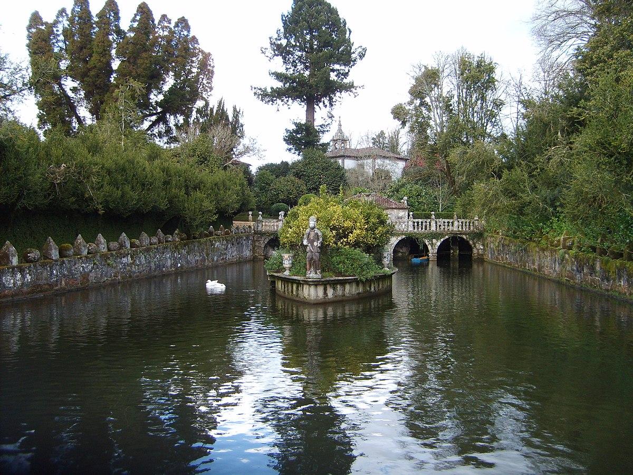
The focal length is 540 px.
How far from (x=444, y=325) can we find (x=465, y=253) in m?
28.1

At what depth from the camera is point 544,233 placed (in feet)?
87.0

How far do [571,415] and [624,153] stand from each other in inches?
411

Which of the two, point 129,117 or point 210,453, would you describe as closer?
point 210,453

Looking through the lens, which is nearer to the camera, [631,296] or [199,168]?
[631,296]

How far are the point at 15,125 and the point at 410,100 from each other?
1279 inches

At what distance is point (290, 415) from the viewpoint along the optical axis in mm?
8117

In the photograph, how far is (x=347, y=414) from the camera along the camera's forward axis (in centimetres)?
818

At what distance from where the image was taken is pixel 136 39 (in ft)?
140

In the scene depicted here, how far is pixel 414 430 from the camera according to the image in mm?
7586

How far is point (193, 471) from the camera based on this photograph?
639 cm

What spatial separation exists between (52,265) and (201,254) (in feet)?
39.3

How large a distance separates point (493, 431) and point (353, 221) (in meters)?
12.7

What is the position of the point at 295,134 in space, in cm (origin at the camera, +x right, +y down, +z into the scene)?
(-198, -982, 5100)

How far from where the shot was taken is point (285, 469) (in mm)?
6500

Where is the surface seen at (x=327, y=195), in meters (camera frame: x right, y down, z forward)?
(0.46, -1.71, 21.88)

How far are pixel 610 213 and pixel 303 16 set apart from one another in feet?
129

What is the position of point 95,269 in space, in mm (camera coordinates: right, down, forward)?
(-8800, 1272, 21359)

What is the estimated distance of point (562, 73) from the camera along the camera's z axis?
26.7m

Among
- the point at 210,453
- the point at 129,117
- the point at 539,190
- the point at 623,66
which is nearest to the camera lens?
the point at 210,453

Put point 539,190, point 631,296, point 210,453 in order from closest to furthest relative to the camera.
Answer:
1. point 210,453
2. point 631,296
3. point 539,190

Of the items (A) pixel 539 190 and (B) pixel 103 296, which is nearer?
(B) pixel 103 296

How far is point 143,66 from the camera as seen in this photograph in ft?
140
